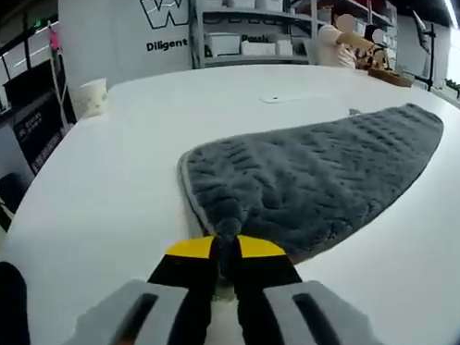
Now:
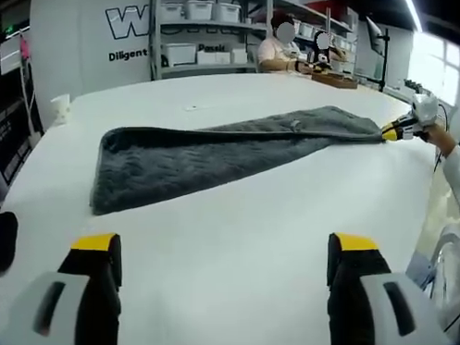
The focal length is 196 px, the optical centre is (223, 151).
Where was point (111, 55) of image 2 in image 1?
[149, 45]
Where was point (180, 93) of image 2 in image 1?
[247, 82]
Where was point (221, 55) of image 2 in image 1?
[266, 45]
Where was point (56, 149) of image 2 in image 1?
[88, 151]
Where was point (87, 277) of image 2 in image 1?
on the gripper
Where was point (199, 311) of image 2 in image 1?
out of view
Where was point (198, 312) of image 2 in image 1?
out of view
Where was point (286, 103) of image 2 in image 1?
[369, 100]
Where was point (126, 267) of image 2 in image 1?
out of view
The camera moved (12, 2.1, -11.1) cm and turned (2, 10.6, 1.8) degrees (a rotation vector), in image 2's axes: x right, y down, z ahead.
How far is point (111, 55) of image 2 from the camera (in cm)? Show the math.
In image 1: (149, 45)
Lens distortion: too large to triangulate
Estimated depth ~ 203.5 cm
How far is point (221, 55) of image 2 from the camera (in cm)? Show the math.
In image 1: (266, 45)
Lens distortion: too large to triangulate
Estimated depth ~ 244.1 cm
